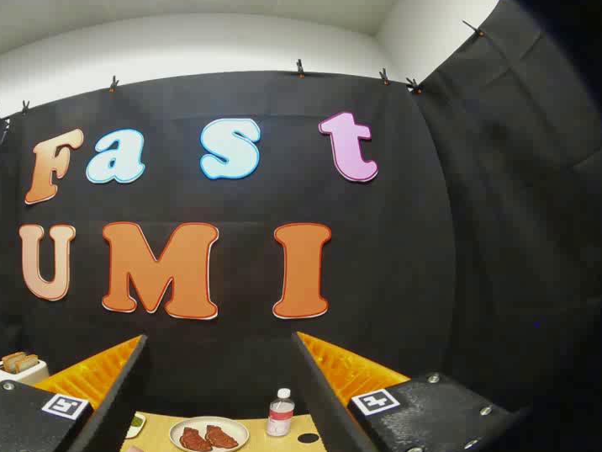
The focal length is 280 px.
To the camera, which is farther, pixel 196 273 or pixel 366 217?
pixel 366 217

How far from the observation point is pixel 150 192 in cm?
70.3

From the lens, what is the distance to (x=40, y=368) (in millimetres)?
383

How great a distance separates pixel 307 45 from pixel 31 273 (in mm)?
1619

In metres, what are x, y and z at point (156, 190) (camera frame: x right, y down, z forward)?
(-0.409, -0.120, 0.707)

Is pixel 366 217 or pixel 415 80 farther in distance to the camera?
pixel 415 80

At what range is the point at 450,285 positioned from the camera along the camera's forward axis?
0.799 m

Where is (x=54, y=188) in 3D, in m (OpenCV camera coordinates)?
(-0.805, -0.149, 0.638)

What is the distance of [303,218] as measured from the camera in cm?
75.8

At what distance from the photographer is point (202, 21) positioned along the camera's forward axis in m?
1.029

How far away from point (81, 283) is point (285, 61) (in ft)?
4.173

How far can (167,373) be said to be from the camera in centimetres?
59.9

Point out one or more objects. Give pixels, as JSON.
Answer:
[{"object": "small water bottle", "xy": [280, 412]}]

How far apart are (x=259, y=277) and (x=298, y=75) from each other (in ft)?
2.767

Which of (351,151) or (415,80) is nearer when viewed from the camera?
(351,151)

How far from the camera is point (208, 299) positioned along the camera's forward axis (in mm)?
659

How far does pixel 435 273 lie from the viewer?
798mm

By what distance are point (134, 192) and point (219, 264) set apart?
0.358 m
